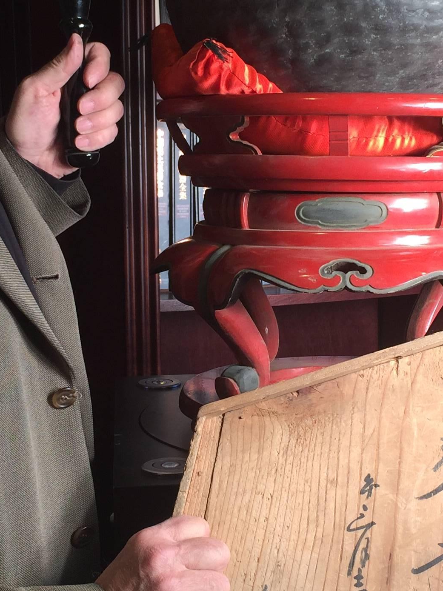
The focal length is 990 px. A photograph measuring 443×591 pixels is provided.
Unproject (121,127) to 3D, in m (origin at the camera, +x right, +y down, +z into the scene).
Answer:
(-0.17, -0.28, 1.65)

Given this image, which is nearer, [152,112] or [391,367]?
[391,367]

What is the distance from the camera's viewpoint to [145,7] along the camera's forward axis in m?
1.61

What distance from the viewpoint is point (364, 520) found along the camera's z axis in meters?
0.77

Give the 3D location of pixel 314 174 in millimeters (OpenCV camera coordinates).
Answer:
(88, -114, 935)

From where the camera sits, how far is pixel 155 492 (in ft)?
3.26

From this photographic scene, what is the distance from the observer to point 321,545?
2.50ft

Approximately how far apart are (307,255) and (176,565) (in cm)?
33

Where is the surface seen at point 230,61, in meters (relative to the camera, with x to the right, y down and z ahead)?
(0.01, -0.22, 0.93)

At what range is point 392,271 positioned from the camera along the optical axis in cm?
94

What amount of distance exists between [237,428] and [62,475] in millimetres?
230

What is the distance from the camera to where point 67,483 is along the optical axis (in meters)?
0.92

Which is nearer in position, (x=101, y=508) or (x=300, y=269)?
(x=300, y=269)

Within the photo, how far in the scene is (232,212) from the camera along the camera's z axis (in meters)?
1.01

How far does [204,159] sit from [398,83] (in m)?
0.21

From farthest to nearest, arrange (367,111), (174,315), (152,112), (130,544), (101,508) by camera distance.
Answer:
(174,315) > (152,112) > (101,508) > (367,111) > (130,544)

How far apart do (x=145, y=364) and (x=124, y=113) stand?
44 cm

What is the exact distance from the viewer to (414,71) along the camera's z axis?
0.93m

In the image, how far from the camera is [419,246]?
0.95 meters

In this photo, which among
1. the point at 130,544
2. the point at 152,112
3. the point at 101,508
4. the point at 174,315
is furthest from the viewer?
the point at 174,315

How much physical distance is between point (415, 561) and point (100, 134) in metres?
0.67

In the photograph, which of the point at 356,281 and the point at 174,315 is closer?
the point at 356,281

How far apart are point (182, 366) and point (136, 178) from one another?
0.54 m
